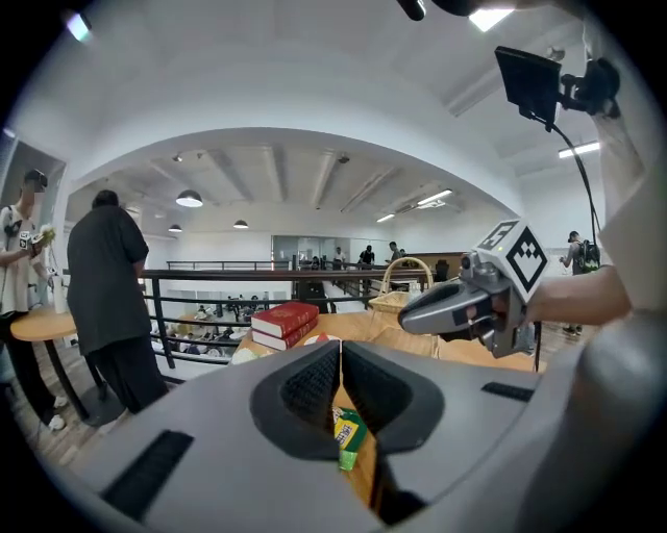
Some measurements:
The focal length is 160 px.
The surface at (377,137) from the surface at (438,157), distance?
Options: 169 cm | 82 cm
82 cm
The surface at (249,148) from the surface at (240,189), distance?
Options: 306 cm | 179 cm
179 cm
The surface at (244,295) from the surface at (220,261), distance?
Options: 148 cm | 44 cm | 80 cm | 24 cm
148 cm
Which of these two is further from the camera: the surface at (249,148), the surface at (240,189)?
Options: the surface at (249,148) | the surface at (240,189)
the surface at (240,189)
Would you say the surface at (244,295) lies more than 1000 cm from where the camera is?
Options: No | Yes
No
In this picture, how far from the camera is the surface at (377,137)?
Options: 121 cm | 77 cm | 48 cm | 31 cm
121 cm
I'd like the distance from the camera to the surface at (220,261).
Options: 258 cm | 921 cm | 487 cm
487 cm
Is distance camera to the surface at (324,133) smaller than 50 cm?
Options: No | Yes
No
